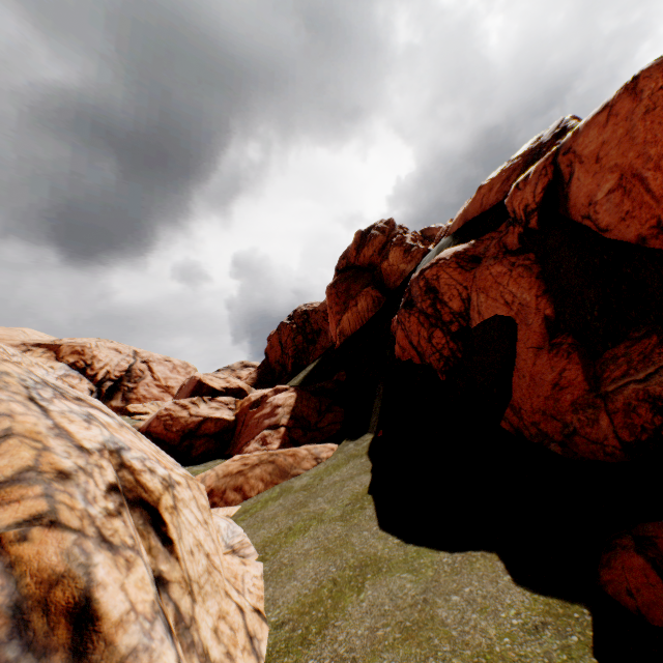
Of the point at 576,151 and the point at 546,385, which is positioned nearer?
the point at 546,385

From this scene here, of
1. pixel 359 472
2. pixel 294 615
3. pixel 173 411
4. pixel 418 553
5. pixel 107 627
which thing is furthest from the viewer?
pixel 173 411

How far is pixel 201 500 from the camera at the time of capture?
7.09 meters

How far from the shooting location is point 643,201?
7629 mm

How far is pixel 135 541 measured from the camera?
404 cm

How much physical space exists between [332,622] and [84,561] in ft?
15.3

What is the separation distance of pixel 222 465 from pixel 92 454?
34.7 ft

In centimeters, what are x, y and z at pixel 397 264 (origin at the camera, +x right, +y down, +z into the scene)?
(524, -533, 2642)

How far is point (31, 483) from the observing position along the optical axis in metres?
3.52

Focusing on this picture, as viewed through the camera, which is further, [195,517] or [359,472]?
[359,472]

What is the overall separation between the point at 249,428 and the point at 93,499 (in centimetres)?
1785

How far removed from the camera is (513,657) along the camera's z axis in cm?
448

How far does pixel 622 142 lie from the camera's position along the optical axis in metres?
7.96

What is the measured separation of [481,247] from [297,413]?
13.4m

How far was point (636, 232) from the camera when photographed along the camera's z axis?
800cm

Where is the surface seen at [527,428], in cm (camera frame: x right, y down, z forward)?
(538, 265, 908)

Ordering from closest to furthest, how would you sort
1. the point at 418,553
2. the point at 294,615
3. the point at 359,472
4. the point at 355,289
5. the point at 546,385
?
1. the point at 294,615
2. the point at 418,553
3. the point at 546,385
4. the point at 359,472
5. the point at 355,289

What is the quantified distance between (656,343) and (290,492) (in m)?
11.4

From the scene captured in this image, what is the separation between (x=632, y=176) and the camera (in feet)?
25.4

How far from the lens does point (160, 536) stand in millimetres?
4965

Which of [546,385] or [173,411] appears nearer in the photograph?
[546,385]

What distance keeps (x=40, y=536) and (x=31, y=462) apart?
104 centimetres

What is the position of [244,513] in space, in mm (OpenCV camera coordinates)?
(-3021, 6350, 11578)
